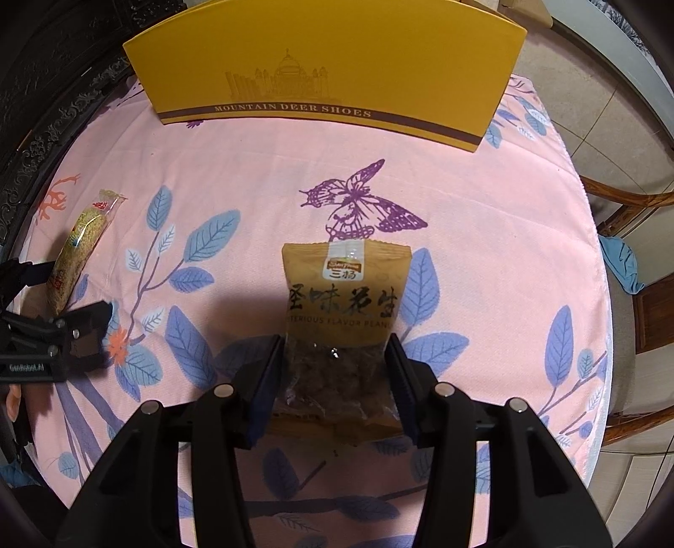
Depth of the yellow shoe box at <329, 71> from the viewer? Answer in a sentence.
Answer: Seen from the camera, the yellow shoe box at <329, 71> lies at a depth of 5.6 inches.
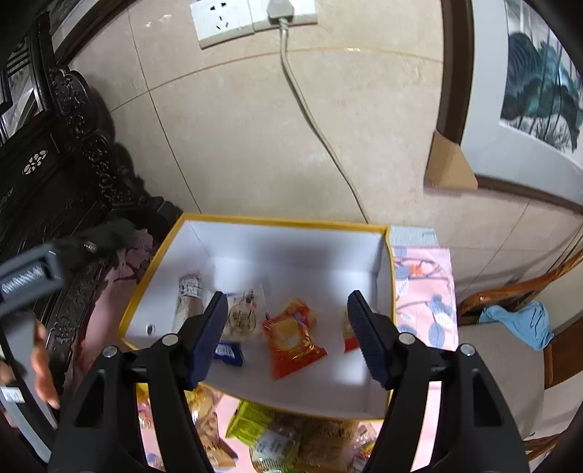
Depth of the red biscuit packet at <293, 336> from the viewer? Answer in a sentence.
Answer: Seen from the camera, the red biscuit packet at <293, 336> lies at a depth of 9.7 inches.
